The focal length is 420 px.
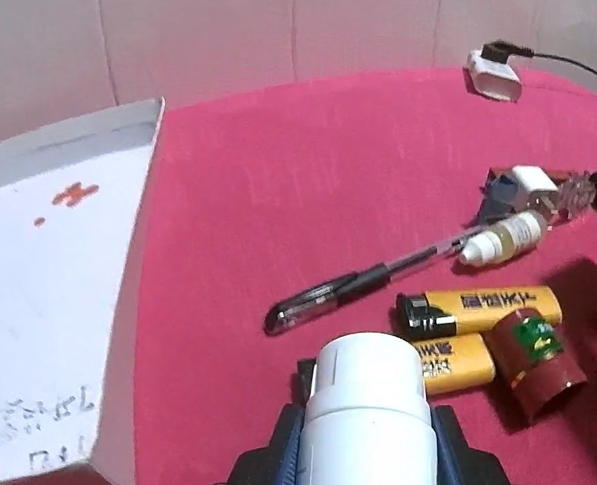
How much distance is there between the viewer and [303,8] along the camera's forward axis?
0.406 metres

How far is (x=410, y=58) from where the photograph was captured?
0.488 meters

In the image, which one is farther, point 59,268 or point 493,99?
point 493,99

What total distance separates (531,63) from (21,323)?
2.355 ft

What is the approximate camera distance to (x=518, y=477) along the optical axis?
0.119 m

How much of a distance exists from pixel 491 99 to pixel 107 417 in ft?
1.523

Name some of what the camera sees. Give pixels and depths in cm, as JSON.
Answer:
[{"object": "white plastic bottle", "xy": [368, 458], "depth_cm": 7.7}, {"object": "small dropper bottle", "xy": [503, 234], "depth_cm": 20.1}, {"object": "black pen", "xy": [351, 291], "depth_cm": 19.0}, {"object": "dark red cylinder", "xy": [537, 366], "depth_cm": 13.2}]

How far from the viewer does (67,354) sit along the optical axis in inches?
6.94

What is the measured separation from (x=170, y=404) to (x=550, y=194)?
241mm

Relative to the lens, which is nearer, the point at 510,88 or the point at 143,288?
the point at 143,288

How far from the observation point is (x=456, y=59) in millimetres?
511

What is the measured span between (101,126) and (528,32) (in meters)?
0.594

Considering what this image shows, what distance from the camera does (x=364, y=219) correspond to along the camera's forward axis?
244 mm

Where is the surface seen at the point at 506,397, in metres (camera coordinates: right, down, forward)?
(0.085, 0.062, 0.147)

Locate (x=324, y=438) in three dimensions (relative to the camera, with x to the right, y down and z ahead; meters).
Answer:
(0.005, 0.043, 0.085)

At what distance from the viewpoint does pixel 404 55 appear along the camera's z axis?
18.99 inches

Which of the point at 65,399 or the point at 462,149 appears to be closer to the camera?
the point at 65,399

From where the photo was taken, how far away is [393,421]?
0.275ft
